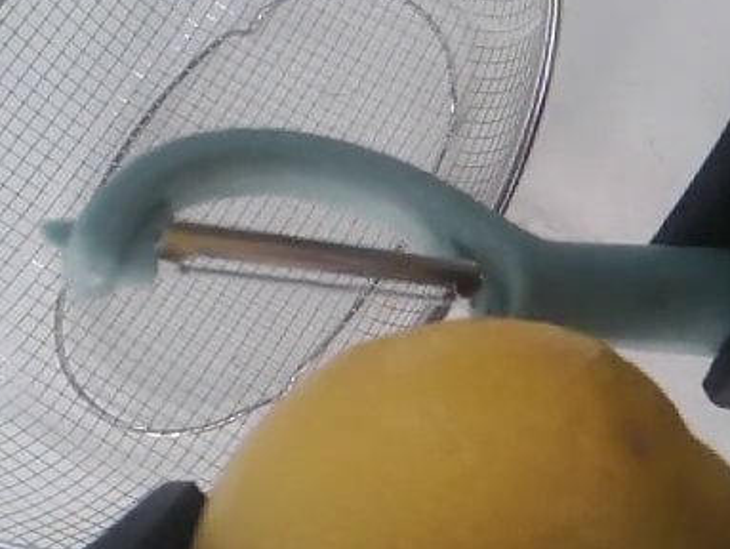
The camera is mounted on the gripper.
For this image, determine the depth of the pale-teal peeler near column 635, row 290. [cm] Answer: 15.5 cm
how far is the pale-teal peeler near column 635, row 290 from the surface at column 48, row 210 in real life
[cm] Answer: 30.8 cm
What is the distance between the camera and the surface at column 162, row 60? [cm] Answer: 41.6 cm
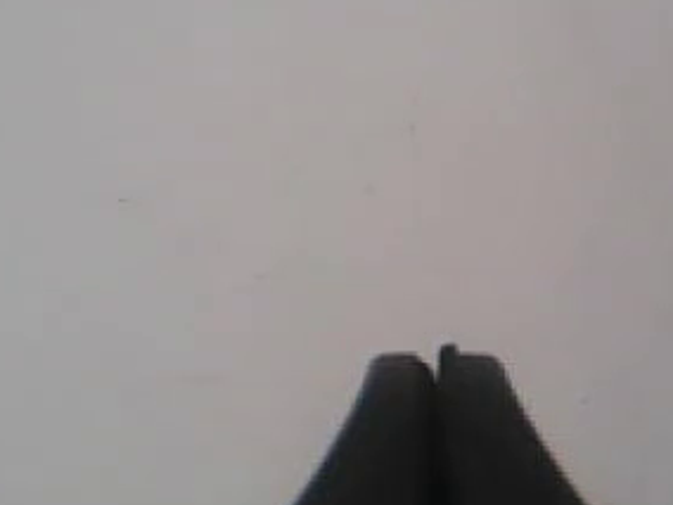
For this image, determine the depth of the surface at column 297, row 354. [cm] Answer: 28.3 cm
how far is the surface at column 354, row 43 from the surface at column 624, row 451 in real life
[cm] Answer: 16.6 cm
What is the distance between the camera and the surface at column 624, row 451? [cm] Answer: 26.0 cm
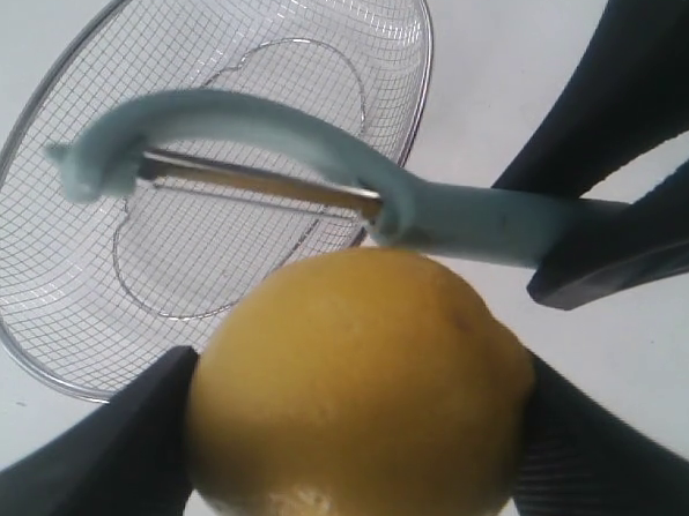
For this image, determine the depth of the surface at column 219, row 148. [cm] Answer: 37.8 cm
how far is the surface at column 274, row 439 from the lemon near column 360, row 387 in real life
[cm] Answer: 1.6 cm
What is the distance between the camera and the surface at column 349, row 47? [cm] Answer: 37.9 cm
